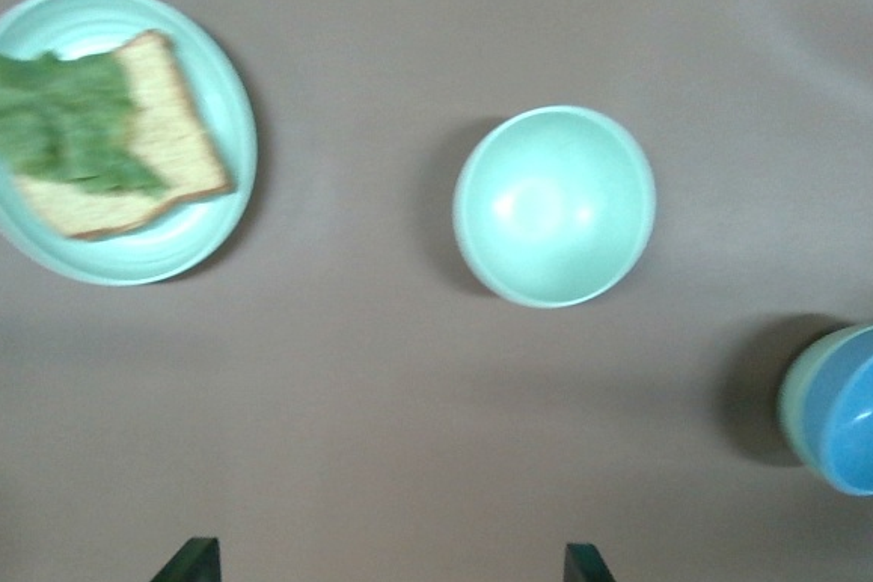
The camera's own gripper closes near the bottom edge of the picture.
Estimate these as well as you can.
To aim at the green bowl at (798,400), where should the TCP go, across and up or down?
Just 29.2 centimetres right and 0.2 centimetres up.

